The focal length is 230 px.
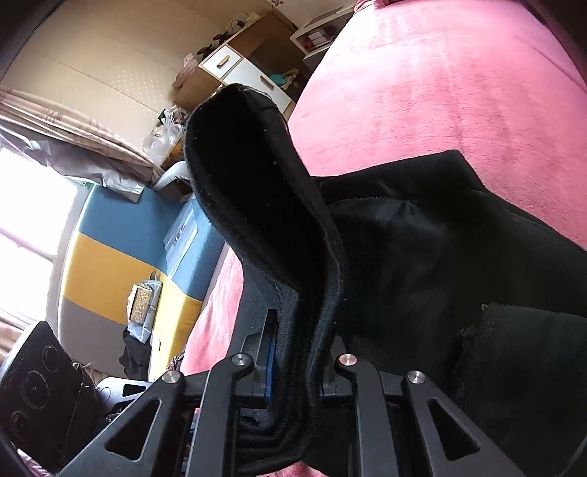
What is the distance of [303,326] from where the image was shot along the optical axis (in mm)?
89

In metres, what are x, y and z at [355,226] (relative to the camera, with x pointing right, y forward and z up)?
(0.048, 0.165, 0.022)

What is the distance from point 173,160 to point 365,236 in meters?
1.078

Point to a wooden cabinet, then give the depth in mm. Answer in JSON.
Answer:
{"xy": [239, 66], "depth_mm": 1008}

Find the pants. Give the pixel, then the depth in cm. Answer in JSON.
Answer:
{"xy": [316, 294], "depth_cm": 9.1}

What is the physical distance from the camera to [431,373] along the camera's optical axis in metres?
0.101

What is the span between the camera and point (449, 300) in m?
0.109

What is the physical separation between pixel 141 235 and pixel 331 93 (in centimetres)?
114.6

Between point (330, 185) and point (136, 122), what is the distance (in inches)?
62.53

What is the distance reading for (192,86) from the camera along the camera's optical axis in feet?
3.376

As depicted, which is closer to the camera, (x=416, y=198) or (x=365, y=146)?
(x=416, y=198)

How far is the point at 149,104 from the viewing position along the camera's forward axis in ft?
3.485

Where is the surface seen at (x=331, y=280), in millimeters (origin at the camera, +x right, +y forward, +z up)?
(15, 87, -10)

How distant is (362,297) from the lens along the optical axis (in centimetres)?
14.8

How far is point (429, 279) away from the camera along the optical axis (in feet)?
0.398

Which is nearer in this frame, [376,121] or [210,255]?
[376,121]

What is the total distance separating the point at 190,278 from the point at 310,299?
697 millimetres

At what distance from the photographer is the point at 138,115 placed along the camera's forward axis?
103.2cm

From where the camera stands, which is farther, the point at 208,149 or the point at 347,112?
the point at 347,112
